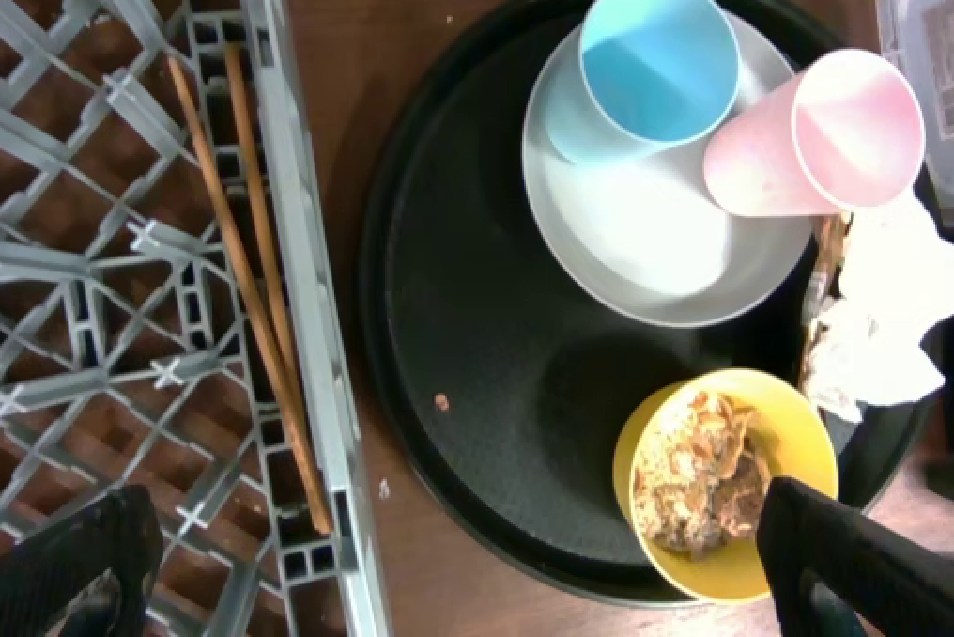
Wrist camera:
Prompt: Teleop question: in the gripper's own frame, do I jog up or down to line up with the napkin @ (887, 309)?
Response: Down.

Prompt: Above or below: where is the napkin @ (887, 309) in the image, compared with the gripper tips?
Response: Above.

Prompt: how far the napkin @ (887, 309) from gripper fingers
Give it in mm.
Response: 331 millimetres.

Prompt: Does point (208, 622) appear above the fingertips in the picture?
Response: No.

